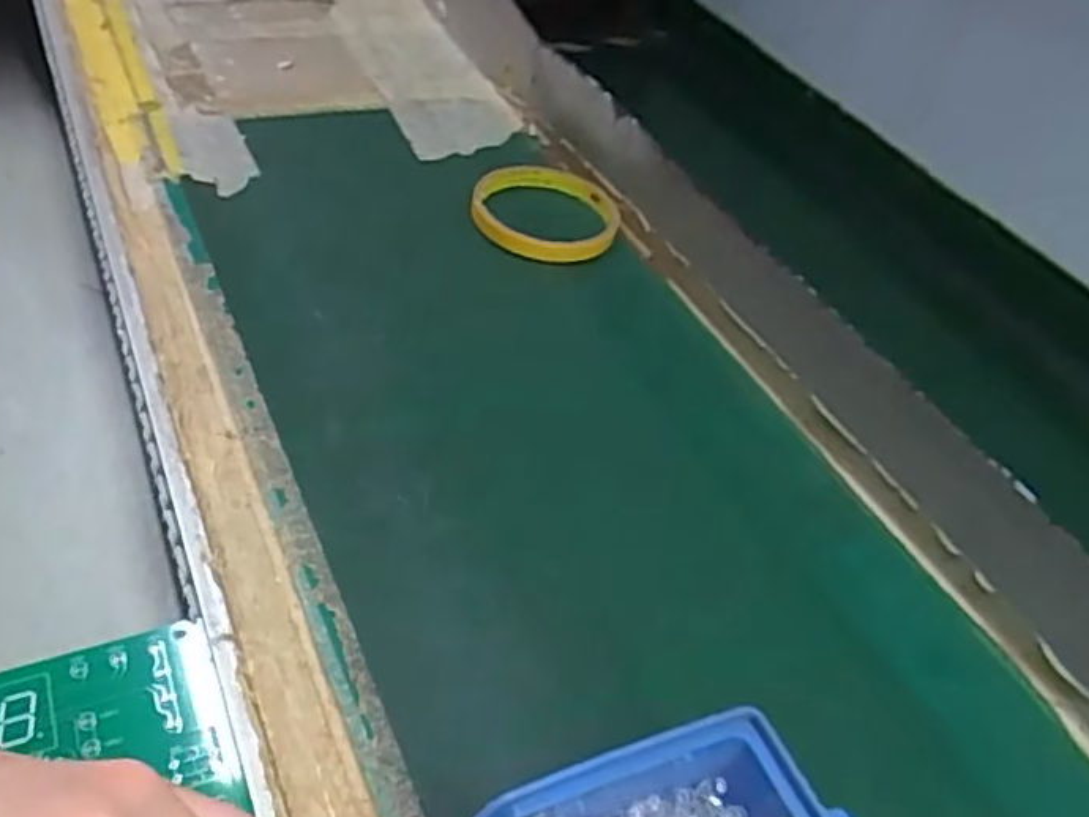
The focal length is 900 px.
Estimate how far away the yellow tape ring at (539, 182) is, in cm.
51.9
